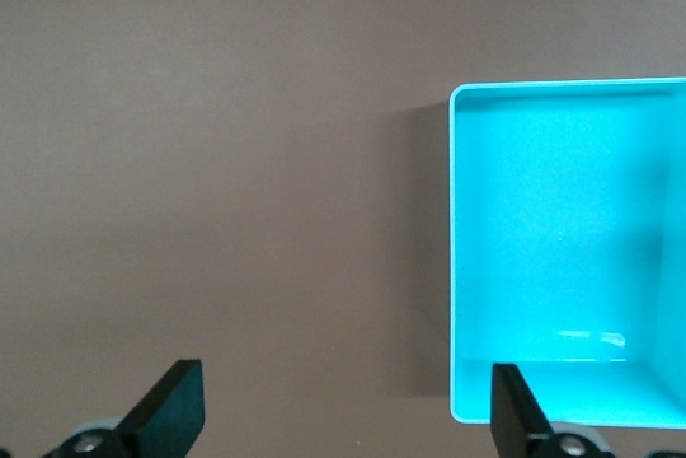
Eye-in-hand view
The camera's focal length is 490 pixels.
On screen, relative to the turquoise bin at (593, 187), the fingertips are lower.
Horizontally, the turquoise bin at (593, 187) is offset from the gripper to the right.
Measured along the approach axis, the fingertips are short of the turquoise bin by 354 millimetres.
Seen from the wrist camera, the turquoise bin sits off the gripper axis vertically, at 27 millimetres up.
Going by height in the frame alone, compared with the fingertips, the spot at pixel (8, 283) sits higher.
